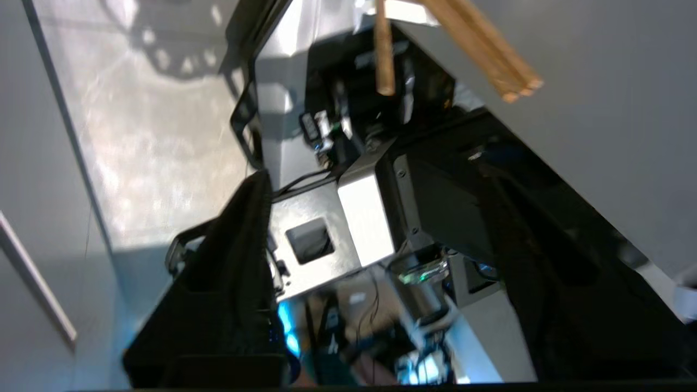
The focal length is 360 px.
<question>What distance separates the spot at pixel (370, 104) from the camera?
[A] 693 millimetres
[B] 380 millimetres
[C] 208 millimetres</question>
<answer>[A] 693 millimetres</answer>
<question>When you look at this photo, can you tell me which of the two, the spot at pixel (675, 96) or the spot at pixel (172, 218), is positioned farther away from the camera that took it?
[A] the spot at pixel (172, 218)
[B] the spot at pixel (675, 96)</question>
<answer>[A] the spot at pixel (172, 218)</answer>
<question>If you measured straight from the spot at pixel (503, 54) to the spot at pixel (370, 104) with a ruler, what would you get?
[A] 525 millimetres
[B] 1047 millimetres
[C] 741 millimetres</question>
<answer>[A] 525 millimetres</answer>
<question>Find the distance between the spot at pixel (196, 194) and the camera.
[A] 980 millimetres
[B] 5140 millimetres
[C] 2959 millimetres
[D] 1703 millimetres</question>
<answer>[A] 980 millimetres</answer>
